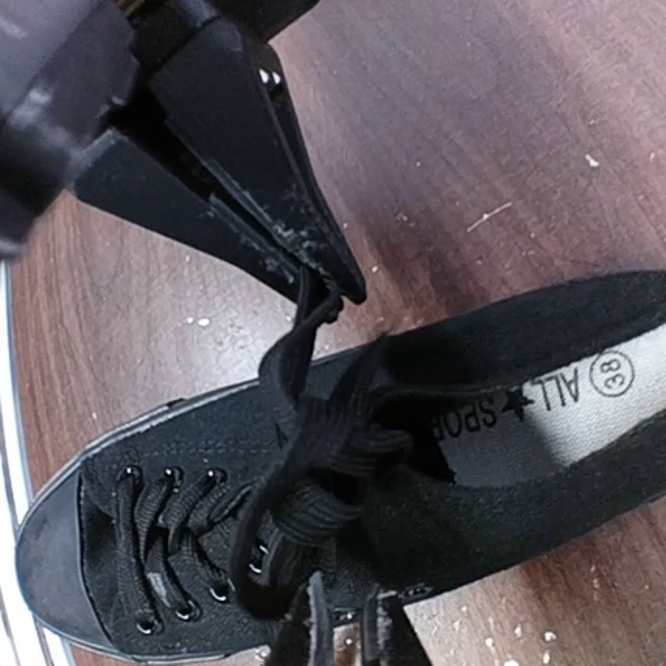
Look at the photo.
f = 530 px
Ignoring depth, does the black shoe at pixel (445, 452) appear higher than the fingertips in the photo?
yes

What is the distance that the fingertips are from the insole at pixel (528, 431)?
7.2 cm

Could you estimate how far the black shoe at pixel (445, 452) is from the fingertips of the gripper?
5.6 cm

